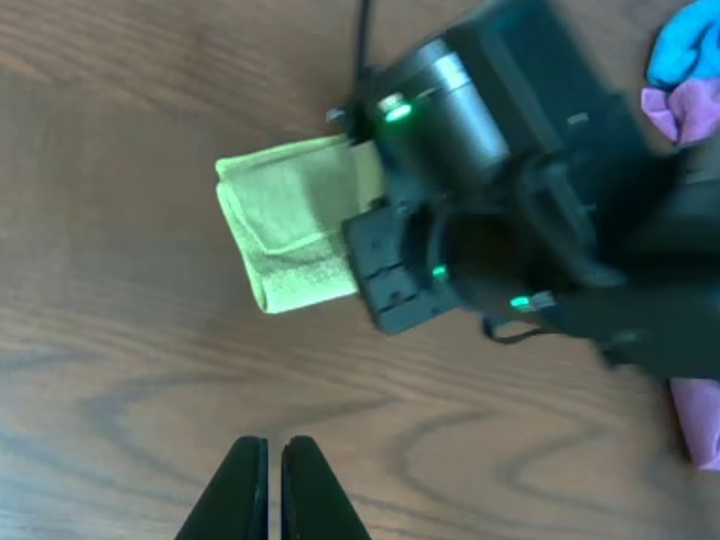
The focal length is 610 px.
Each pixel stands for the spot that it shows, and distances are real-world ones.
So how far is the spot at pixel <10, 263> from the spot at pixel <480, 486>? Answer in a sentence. The direct distance between the spot at pixel <10, 263> and the spot at pixel <480, 486> works out to 0.365 metres.
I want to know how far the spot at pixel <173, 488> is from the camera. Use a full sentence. The distance from the camera to the spot at pixel <173, 488> comes out to 0.374 metres.
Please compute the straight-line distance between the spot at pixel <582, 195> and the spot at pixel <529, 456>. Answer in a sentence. distance from the spot at pixel <582, 195> to the spot at pixel <529, 456> is roughly 0.342 metres
